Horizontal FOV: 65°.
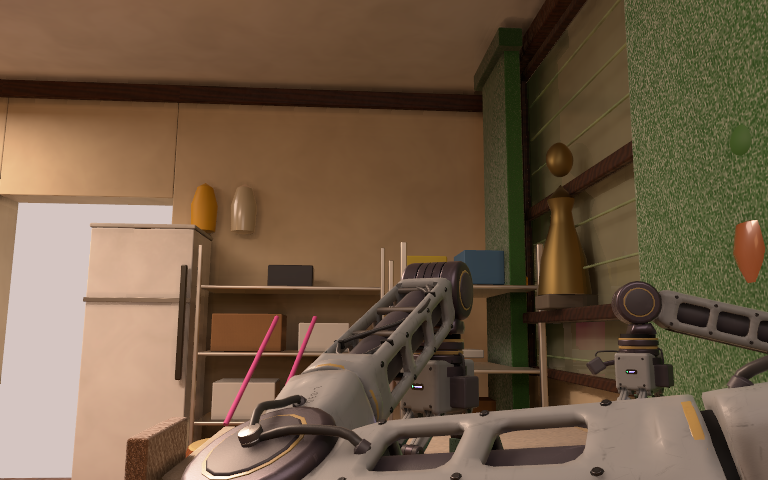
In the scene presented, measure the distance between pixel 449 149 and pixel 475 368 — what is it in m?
2.152

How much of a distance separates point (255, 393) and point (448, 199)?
207.9cm

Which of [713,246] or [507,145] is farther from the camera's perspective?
[507,145]

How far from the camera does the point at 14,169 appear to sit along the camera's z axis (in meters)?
4.636

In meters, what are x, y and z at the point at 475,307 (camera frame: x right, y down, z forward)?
(0.713, 0.526, 4.717)

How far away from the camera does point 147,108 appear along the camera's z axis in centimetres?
477.8

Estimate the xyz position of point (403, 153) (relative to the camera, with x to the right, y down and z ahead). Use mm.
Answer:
(157, -695, 4865)

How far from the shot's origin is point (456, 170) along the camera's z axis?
4874 mm

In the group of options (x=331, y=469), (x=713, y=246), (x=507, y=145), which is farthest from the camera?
(x=507, y=145)

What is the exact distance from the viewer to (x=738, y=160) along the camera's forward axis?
1502 mm

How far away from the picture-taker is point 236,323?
4.155m

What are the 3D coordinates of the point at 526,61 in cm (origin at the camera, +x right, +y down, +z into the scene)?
(94.8, -118.7, 402.4)

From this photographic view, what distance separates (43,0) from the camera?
11.801ft

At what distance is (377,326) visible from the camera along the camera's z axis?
0.613m

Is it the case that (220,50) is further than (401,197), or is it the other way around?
(401,197)

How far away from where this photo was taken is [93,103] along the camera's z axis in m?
4.755

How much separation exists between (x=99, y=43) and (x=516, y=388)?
3539mm

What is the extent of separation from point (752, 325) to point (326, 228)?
3916mm

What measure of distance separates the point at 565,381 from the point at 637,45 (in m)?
1.705

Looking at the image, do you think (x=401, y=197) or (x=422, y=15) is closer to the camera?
(x=422, y=15)

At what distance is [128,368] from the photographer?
3.948 m

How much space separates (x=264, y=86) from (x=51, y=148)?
170.5 cm

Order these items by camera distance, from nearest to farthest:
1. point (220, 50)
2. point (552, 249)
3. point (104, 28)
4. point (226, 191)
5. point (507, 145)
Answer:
point (552, 249)
point (507, 145)
point (104, 28)
point (220, 50)
point (226, 191)
